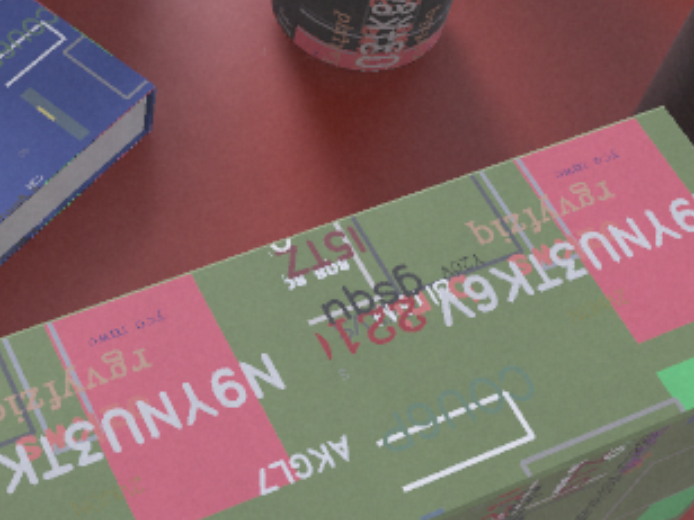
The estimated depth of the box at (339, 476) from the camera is 23.8 centimetres.
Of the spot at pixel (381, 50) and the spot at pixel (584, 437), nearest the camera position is the spot at pixel (584, 437).
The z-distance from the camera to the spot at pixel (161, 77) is 53.0 centimetres.
